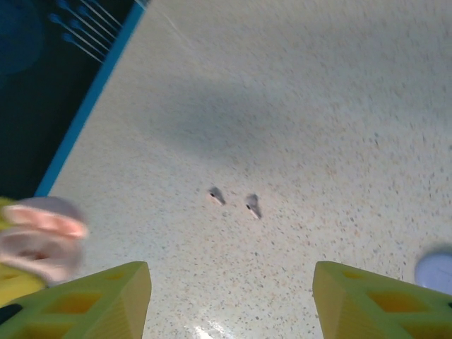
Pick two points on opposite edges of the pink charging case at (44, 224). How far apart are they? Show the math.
Actual span ≈ 4.6 cm
Endpoints: (40, 276), (47, 196)
Span in the image = √((47 − 40)² + (276 − 196)²) = 80 px
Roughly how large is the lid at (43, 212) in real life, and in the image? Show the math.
Actual span ≈ 4.4 cm
Endpoints: (9, 205), (83, 221)
Span in the image = √((83 − 9)² + (221 − 205)²) = 76 px
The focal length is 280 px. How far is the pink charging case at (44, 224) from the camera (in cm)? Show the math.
Distance = focal length × actual span ÷ span in the image = 280 × 4.6 ÷ 80 = 16.1 cm
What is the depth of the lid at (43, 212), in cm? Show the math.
Distance = focal length × actual span ÷ span in the image = 280 × 4.4 ÷ 76 = 16.2 cm
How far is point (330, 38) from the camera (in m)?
0.40
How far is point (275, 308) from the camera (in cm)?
32.3
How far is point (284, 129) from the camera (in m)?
0.39
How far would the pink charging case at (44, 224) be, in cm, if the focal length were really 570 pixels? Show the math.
Distance = focal length × actual span ÷ span in the image = 570 × 4.6 ÷ 80 = 32.8 cm
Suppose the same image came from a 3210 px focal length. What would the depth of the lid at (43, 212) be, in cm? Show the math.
Distance = focal length × actual span ÷ span in the image = 3210 × 4.4 ÷ 76 = 185.8 cm
